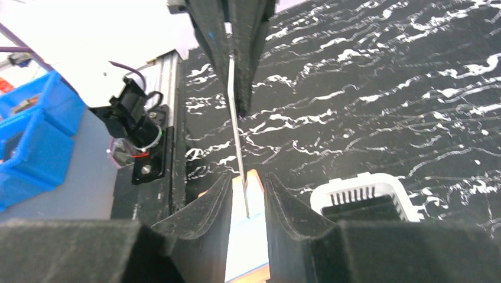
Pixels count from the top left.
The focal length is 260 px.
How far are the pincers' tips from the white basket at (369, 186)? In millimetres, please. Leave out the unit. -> 226
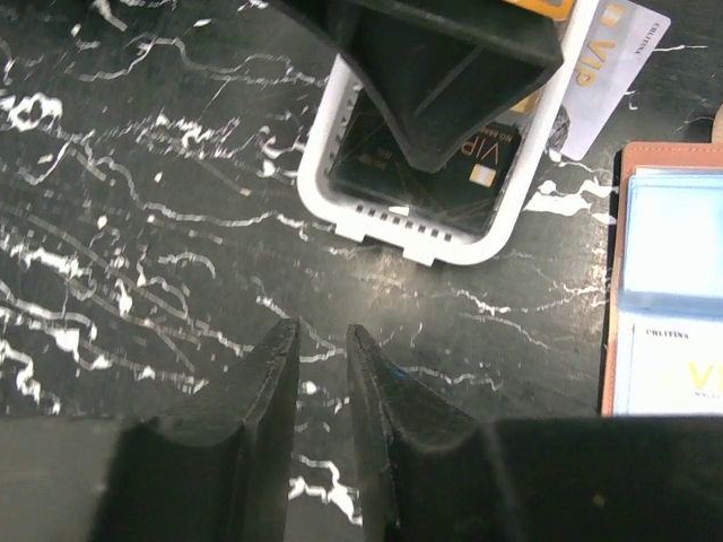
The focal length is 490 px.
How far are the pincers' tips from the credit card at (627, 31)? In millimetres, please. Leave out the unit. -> 239
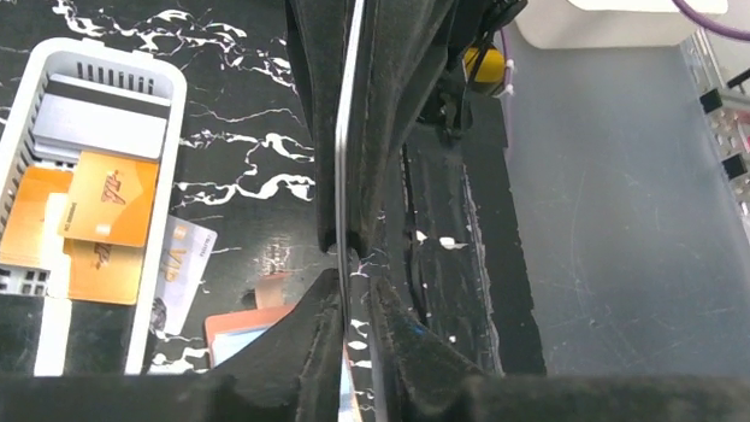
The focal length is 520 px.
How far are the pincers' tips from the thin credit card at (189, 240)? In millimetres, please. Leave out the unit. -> 285
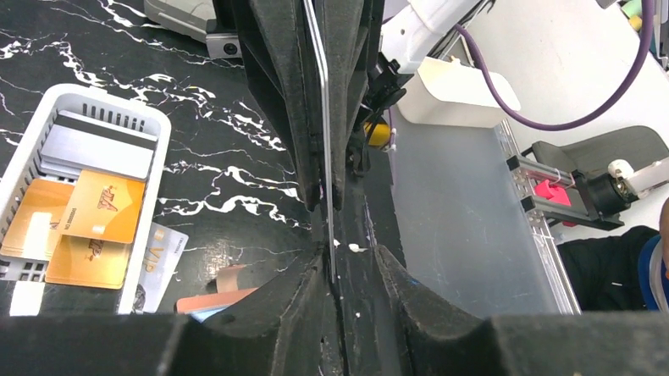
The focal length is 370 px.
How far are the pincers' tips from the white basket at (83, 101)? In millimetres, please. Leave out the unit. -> 353
